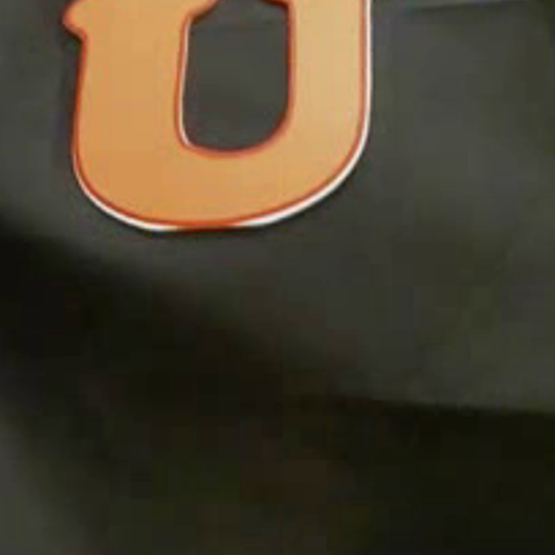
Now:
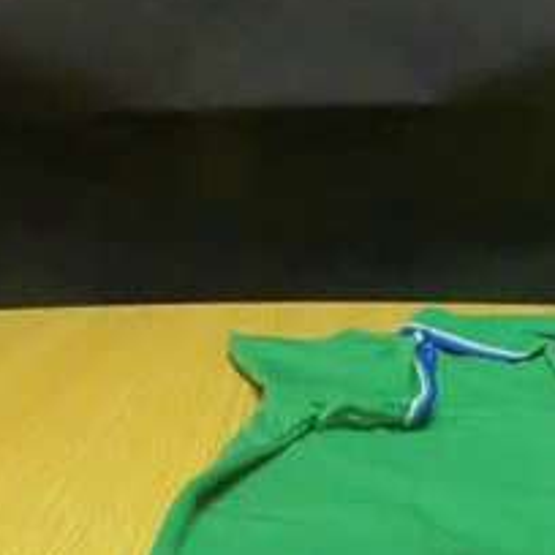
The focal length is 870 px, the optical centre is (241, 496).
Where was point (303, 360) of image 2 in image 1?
out of view
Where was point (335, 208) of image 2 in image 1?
out of view
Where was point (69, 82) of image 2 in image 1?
[321, 364]
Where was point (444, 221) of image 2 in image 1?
out of view
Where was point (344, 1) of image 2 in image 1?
out of view
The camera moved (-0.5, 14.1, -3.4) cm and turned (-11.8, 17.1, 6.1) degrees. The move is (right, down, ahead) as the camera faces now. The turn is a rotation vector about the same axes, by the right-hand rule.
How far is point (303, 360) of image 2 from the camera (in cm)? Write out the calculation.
In image 1: out of view, so can't triangulate
Depth by eye ≈ 45.6 cm
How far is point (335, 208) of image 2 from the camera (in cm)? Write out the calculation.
In image 1: out of view, so can't triangulate
Depth by eye ≈ 64.5 cm
